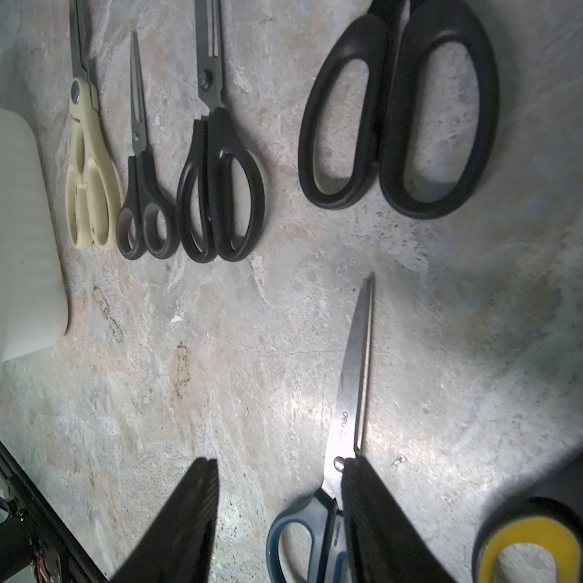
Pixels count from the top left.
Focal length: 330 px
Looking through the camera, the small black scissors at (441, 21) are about 10 cm away.
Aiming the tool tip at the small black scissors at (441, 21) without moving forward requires 5 cm to the right and 11 cm up.
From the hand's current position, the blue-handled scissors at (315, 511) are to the right.
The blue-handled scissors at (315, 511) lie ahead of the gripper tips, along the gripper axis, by 3 cm.
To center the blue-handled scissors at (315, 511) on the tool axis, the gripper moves 2 cm to the right and 7 cm down.
